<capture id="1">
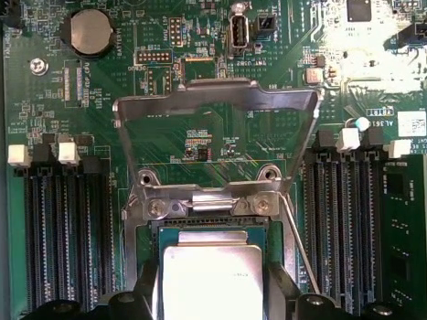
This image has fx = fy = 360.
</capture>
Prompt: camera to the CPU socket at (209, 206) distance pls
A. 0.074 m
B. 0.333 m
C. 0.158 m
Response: C.

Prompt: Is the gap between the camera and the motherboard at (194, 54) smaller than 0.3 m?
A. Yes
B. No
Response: A.

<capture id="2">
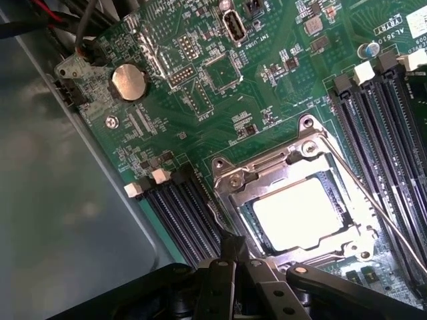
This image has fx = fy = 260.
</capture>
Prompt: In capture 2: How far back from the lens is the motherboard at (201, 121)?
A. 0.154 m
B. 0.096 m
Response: A.

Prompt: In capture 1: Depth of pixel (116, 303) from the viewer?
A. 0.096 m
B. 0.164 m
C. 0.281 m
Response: A.

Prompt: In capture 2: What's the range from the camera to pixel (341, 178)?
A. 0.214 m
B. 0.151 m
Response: B.

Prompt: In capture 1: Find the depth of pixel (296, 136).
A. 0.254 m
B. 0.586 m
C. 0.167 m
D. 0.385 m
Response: C.

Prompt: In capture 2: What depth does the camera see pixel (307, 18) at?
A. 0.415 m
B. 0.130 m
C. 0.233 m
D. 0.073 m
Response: B.

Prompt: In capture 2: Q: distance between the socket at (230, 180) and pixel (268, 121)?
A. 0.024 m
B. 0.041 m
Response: B.

